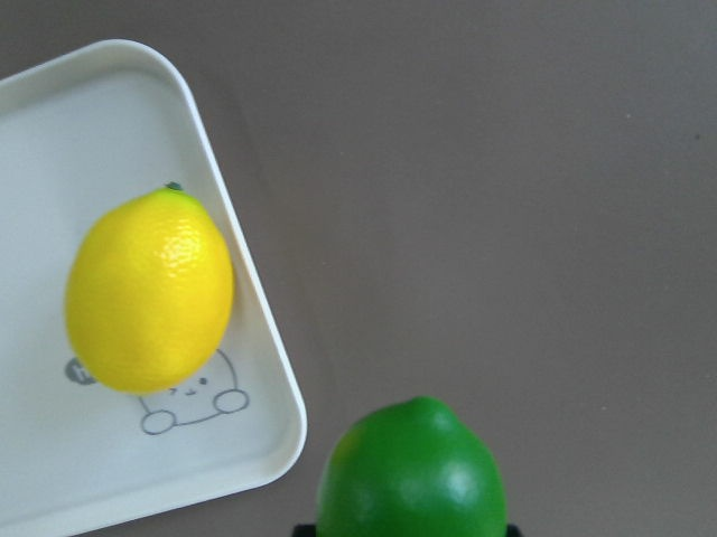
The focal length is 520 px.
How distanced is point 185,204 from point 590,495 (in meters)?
0.24

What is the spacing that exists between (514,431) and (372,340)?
85mm

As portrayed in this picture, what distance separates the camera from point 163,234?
0.20m

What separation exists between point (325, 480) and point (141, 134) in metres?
0.19

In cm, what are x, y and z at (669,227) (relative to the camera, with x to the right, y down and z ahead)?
(14.4, -1.8, 24.0)

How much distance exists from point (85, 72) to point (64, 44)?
0.82 inches

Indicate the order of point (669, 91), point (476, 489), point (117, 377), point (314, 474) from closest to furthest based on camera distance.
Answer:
1. point (476, 489)
2. point (117, 377)
3. point (669, 91)
4. point (314, 474)

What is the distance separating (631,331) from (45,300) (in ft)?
0.96

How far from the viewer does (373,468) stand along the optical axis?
0.13 meters

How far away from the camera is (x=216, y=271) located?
215 mm

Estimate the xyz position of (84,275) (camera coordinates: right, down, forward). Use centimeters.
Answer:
(-10.6, 0.3, 20.0)

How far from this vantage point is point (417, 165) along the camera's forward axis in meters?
0.24

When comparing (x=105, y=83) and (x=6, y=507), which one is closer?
(x=105, y=83)

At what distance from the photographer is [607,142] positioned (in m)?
0.24

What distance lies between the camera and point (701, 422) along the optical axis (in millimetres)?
253

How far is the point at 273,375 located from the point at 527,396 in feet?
0.42

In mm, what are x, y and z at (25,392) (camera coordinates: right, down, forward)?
(-176, 66, 272)

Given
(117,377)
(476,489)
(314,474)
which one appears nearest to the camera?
(476,489)

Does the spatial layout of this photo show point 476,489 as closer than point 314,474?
Yes

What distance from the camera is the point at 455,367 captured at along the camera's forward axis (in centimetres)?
25.8

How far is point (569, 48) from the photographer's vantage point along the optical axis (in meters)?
0.23

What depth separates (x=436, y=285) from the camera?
252 millimetres

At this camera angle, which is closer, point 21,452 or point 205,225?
point 205,225
